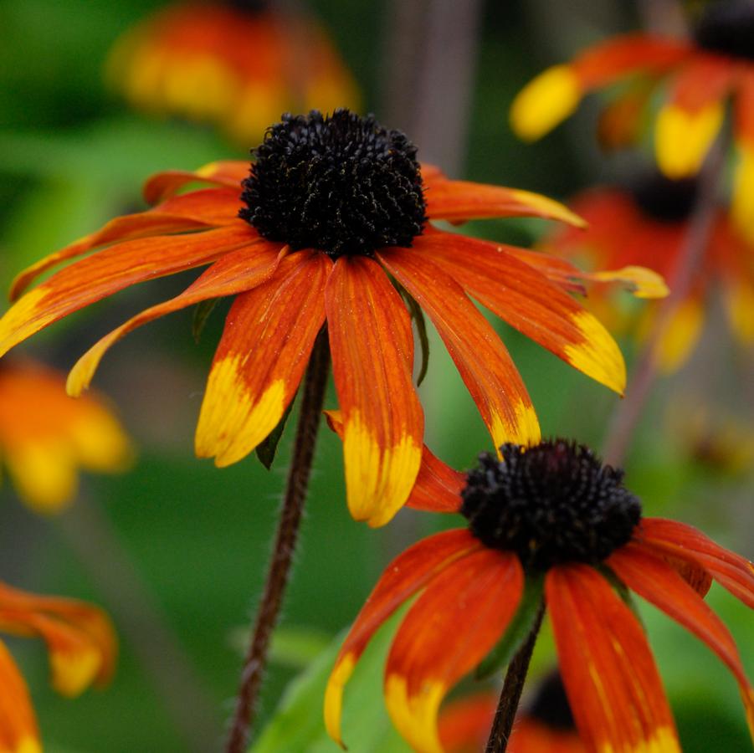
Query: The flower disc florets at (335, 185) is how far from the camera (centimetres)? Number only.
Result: 15.0
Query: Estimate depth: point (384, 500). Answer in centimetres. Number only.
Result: 12.7
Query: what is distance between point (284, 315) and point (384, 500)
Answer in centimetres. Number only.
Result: 1.8
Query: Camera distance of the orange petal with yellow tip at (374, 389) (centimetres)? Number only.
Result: 13.3
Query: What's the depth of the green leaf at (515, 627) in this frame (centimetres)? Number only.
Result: 12.9
